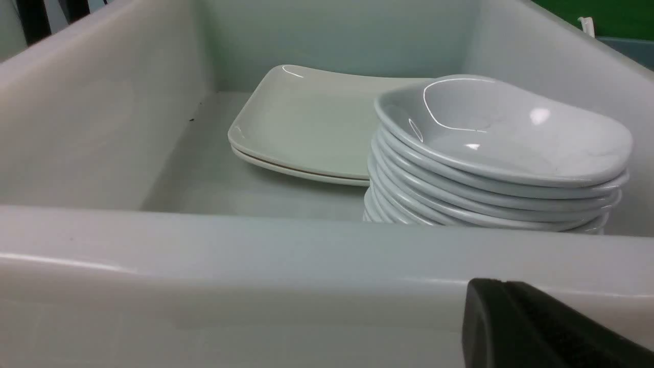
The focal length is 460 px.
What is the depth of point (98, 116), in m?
0.340
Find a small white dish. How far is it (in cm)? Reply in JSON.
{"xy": [514, 137], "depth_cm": 27.3}
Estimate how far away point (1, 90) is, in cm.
24.4
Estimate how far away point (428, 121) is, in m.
0.278
